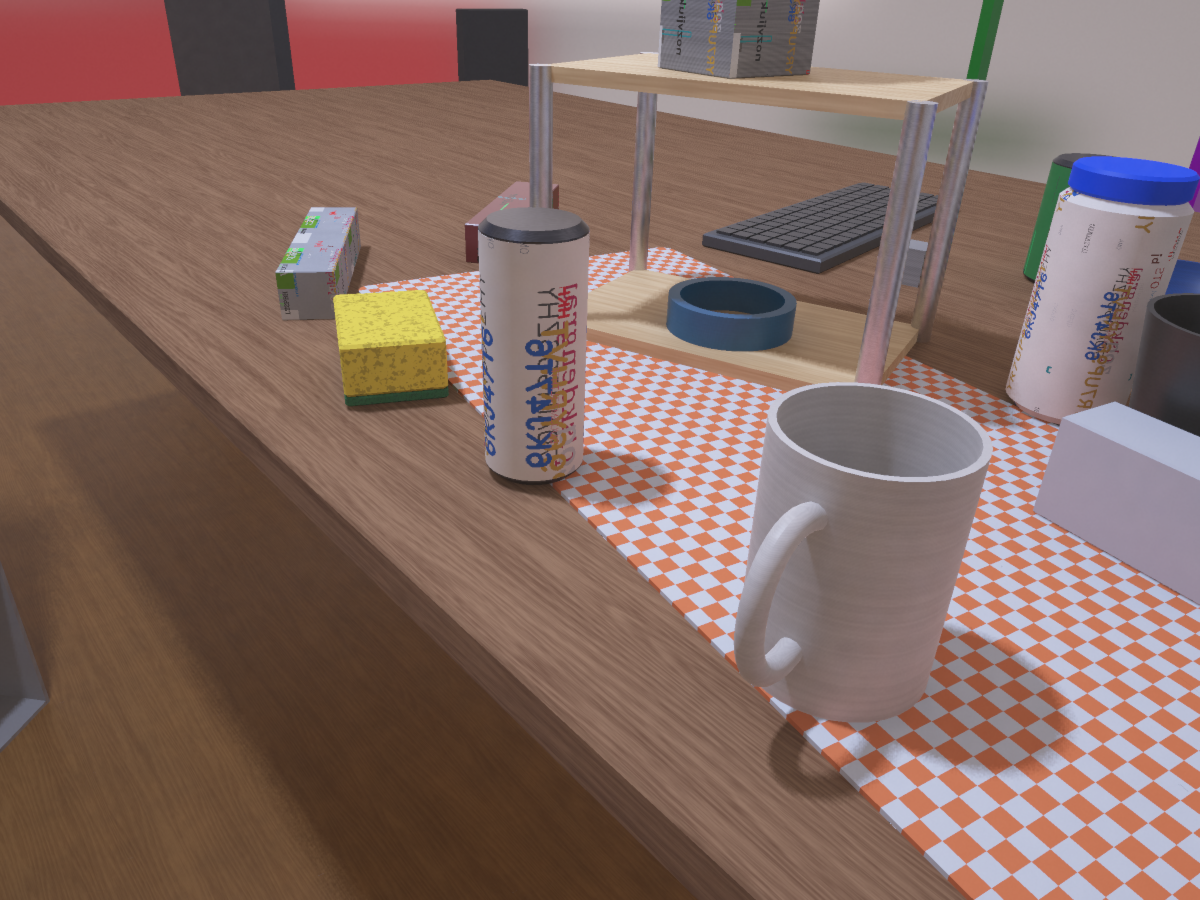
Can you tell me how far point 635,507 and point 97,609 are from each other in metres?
1.482

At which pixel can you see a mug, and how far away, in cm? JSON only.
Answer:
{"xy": [857, 547], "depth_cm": 28.9}

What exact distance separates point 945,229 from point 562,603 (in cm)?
42.1

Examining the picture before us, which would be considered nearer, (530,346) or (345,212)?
(530,346)

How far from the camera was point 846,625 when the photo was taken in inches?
11.95

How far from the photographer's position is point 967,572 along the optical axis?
408mm

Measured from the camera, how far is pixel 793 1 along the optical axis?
1.790ft

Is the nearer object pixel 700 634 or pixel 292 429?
pixel 700 634

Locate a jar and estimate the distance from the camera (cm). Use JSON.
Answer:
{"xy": [1099, 283], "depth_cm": 50.3}

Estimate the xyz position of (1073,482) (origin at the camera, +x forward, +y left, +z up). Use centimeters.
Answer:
(43.3, -23.2, -1.6)

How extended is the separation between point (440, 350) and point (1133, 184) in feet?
1.309

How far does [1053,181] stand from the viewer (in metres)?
0.778

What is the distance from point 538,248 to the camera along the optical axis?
1.311 feet

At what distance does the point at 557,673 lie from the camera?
34.4 centimetres

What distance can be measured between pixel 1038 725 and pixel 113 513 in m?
1.933

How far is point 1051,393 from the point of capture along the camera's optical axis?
540 mm

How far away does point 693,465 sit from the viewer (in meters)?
0.488

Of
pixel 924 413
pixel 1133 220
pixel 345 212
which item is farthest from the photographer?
pixel 345 212

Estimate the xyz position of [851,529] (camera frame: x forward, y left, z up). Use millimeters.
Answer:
(286, -82, -26)
